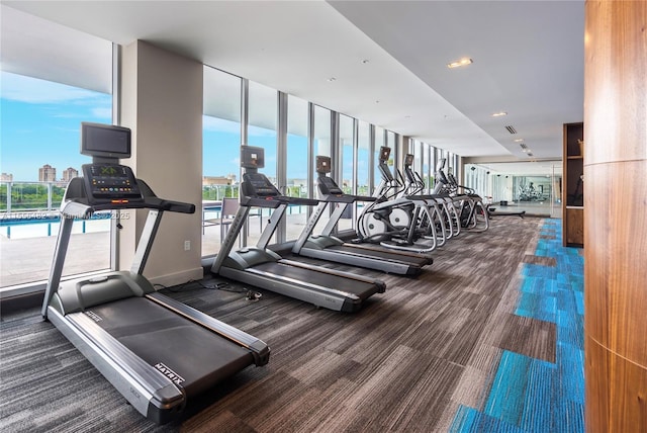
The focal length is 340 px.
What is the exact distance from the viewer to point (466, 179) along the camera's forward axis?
55.9 feet

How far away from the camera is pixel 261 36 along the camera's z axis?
371cm

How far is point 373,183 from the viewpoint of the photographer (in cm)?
933

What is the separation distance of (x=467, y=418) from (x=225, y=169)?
481cm

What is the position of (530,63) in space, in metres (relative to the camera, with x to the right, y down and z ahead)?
(2.54, -1.89, 4.17)

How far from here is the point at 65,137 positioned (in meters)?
4.23

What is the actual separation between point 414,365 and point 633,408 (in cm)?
137

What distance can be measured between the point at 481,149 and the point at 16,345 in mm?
14202

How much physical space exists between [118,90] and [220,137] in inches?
66.2

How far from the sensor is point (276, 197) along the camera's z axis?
4.40 meters

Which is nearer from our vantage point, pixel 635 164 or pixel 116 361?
pixel 635 164

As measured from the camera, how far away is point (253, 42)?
3859 mm

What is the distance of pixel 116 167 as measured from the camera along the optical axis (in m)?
2.93

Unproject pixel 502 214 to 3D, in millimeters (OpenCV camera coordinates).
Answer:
(7291, -62, 13758)

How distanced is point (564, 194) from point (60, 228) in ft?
26.8

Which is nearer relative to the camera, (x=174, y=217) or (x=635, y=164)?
(x=635, y=164)

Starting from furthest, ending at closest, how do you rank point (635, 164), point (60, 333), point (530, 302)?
point (530, 302) → point (60, 333) → point (635, 164)

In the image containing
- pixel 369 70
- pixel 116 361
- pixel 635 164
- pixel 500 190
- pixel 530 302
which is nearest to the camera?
pixel 635 164

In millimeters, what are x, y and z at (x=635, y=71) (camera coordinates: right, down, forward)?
(962, -448, 1045)

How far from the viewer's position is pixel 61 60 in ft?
14.0

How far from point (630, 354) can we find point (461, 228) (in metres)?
9.34

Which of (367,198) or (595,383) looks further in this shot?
(367,198)

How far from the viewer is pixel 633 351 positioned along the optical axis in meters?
1.06
